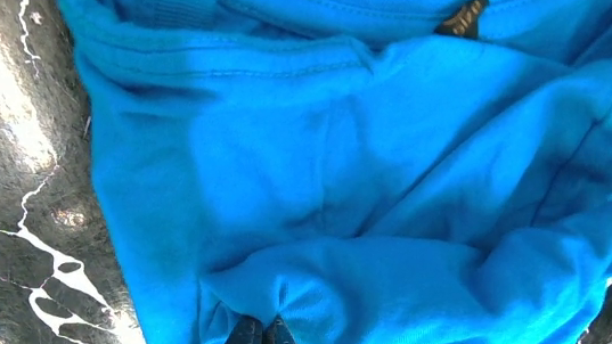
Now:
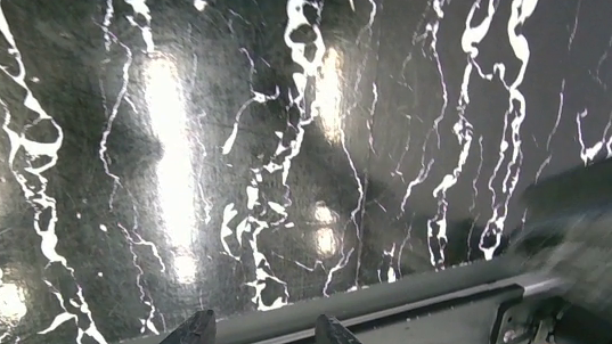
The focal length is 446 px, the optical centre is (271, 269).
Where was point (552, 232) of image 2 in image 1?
moved
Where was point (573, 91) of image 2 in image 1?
out of view
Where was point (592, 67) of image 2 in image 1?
out of view
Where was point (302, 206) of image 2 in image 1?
out of view
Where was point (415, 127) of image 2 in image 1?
hidden
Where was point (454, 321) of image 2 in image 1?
out of view
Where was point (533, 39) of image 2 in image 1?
out of view
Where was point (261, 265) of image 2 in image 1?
out of view
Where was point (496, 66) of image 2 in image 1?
out of view
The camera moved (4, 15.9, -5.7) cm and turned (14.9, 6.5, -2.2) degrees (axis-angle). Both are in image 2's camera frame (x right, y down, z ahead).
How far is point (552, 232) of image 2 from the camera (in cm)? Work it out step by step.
Same point in image 1: it moved, so can't triangulate
Estimated depth ≈ 12.5 cm
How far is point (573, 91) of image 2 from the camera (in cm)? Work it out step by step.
Same point in image 1: out of view, so can't triangulate
Estimated depth ≈ 35.6 cm
